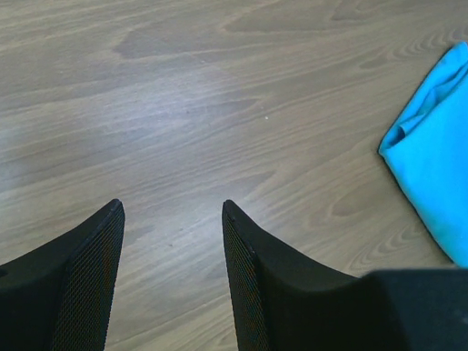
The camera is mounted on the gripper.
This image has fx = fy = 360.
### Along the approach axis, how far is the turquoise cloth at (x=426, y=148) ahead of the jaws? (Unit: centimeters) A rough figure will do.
~20 cm

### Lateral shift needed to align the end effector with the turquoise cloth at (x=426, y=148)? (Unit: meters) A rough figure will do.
Right 0.29 m

